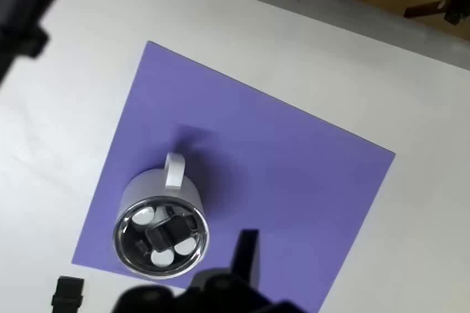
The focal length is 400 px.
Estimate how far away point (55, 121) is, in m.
0.41
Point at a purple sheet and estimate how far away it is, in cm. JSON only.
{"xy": [285, 174], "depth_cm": 49.7}
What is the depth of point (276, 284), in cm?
54.9
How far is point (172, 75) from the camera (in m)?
0.42
